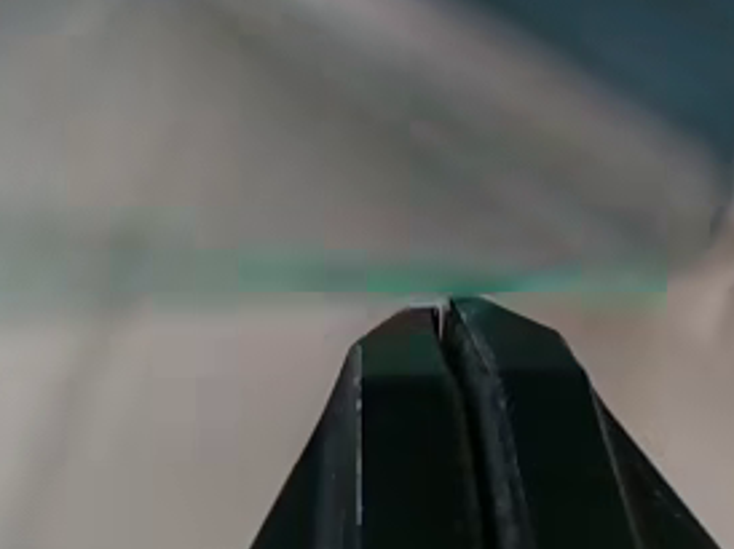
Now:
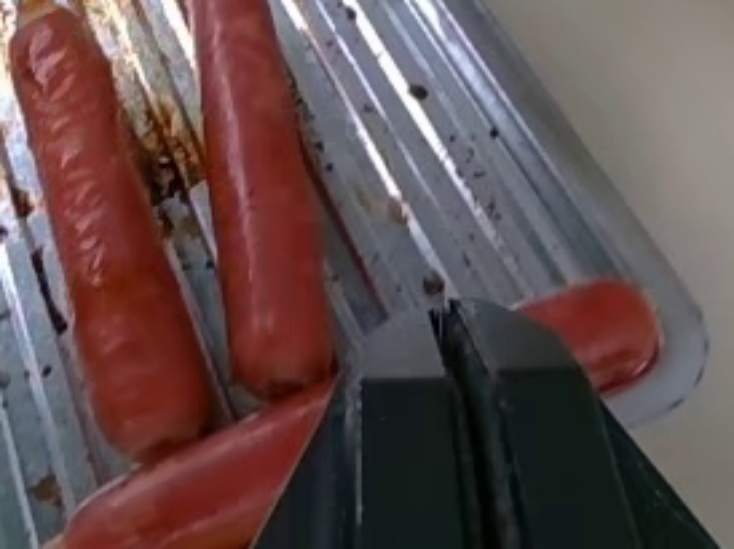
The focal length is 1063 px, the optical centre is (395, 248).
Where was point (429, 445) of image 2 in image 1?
on the gripper
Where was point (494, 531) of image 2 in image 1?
on the gripper
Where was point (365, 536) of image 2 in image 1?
on the gripper
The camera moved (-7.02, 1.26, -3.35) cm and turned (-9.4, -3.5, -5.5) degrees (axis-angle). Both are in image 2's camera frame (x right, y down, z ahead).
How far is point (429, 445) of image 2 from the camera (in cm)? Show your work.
Match in image 1: it moves with the camera, so can't triangulate
Depth ≈ 6.9 cm
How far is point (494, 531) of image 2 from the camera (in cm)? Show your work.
Match in image 1: it moves with the camera, so can't triangulate
Depth ≈ 6.6 cm
